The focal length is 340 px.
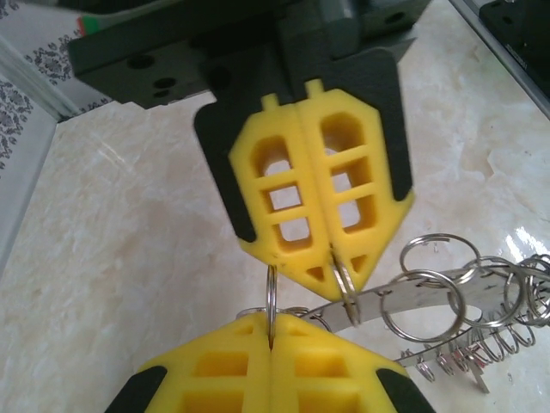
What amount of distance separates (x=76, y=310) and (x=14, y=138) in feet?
1.319

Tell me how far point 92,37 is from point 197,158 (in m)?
0.393

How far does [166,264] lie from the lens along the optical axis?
0.391 m

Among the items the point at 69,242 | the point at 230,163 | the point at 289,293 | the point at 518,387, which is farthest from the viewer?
the point at 69,242

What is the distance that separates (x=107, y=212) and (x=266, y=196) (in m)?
0.444

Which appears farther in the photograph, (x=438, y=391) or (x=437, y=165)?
(x=437, y=165)

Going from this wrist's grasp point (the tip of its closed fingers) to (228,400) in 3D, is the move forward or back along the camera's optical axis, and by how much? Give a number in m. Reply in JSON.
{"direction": "back", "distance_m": 0.034}

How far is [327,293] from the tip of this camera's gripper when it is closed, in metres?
0.021

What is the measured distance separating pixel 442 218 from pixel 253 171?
27.1 cm

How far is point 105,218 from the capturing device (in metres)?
0.473

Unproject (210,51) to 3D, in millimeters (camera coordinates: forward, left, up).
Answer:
(87, 15, 41)

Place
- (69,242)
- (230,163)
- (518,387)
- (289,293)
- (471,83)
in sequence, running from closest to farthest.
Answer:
1. (230,163)
2. (518,387)
3. (289,293)
4. (471,83)
5. (69,242)

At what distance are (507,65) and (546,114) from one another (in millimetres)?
78

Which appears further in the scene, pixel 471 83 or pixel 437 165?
pixel 471 83

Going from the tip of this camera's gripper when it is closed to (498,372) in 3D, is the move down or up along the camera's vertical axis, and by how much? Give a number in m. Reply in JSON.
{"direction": "down", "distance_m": 0.081}

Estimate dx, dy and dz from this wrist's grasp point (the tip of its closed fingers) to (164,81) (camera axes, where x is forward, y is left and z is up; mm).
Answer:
(4, 31, 71)

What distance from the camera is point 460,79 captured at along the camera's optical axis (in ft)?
1.241

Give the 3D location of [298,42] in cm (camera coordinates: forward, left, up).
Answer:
(7.8, -0.7, 3.9)

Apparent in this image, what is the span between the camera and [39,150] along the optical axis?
0.646 meters

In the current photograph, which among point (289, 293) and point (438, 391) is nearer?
point (438, 391)

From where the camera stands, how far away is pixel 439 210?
310 mm

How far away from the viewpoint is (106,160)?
0.546m

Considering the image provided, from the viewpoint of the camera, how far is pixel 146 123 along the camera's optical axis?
558mm

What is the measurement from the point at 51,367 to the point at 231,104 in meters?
0.424

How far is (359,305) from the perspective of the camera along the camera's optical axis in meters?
0.106

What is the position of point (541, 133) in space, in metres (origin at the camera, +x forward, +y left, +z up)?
(0.313, -0.255, 0.071)

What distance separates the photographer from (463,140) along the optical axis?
1.109ft
